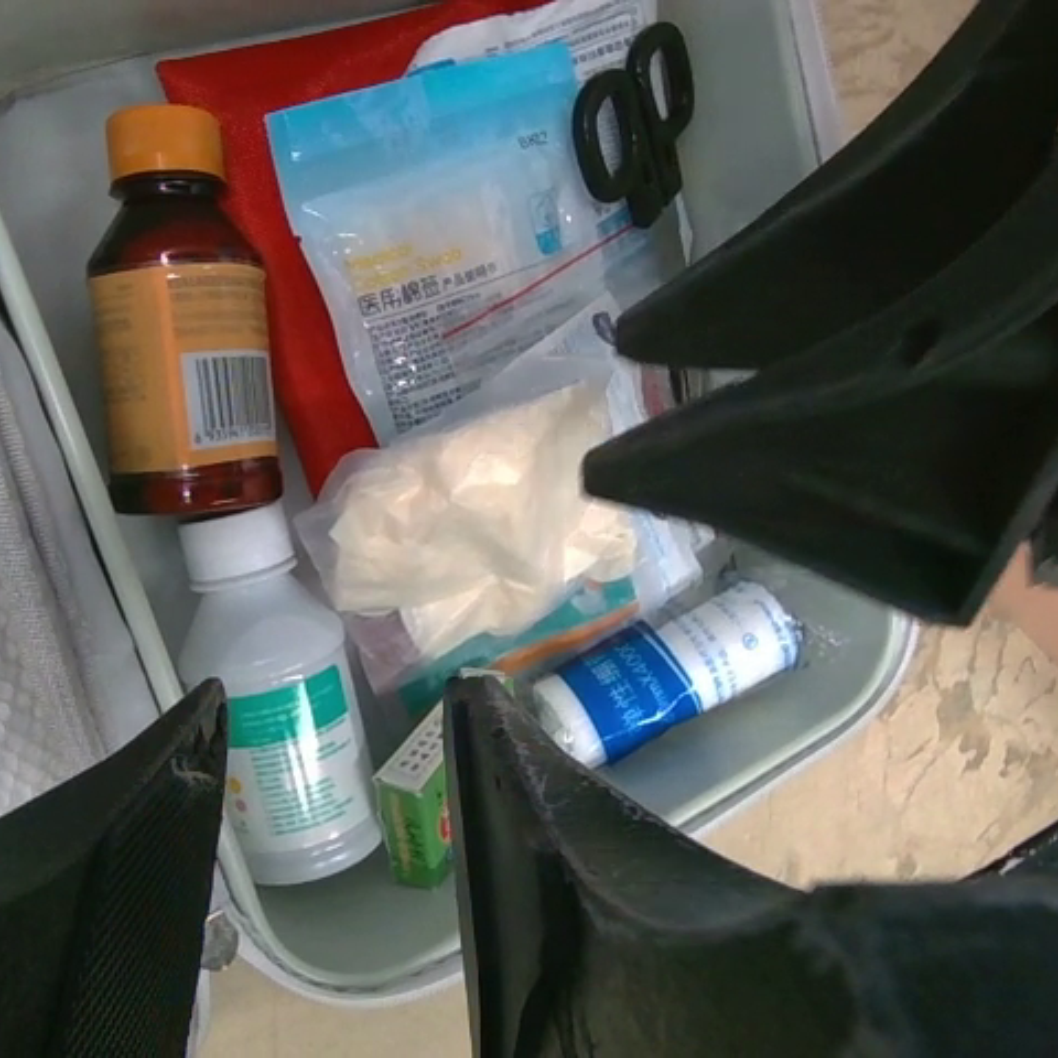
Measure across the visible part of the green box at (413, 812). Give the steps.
Physical span ≈ 4.1 cm
Edge pixels: (408, 737), (419, 886)
Span in pixels = √((419 - 408)² + (886 - 737)²) = 149 px
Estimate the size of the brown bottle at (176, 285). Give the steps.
Physical span ≈ 9.9 cm
Edge pixels: (160, 107), (197, 515)
Span in pixels = √((197 - 160)² + (515 - 107)²) = 410 px
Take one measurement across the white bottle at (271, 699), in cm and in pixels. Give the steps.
Physical span ≈ 9.7 cm
Edge pixels: (231, 517), (312, 879)
Span in pixels = √((312 - 231)² + (879 - 517)²) = 371 px
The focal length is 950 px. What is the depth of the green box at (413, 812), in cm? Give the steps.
Depth = focal length × physical span / span in pixels = 950 × 4.1 / 149 = 26.1 cm
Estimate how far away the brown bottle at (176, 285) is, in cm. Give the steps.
Depth = focal length × physical span / span in pixels = 950 × 9.9 / 410 = 22.9 cm
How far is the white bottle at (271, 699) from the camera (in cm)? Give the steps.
Depth = focal length × physical span / span in pixels = 950 × 9.7 / 371 = 24.8 cm
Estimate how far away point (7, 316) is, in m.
0.185
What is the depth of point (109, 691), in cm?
19.0
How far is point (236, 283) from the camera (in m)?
0.231
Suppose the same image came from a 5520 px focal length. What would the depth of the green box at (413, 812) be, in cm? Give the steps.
Depth = focal length × physical span / span in pixels = 5520 × 4.1 / 149 = 151.9 cm
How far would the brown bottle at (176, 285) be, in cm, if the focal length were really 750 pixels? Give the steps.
Depth = focal length × physical span / span in pixels = 750 × 9.9 / 410 = 18.1 cm
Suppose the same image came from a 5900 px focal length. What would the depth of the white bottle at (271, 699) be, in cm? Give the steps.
Depth = focal length × physical span / span in pixels = 5900 × 9.7 / 371 = 154.3 cm
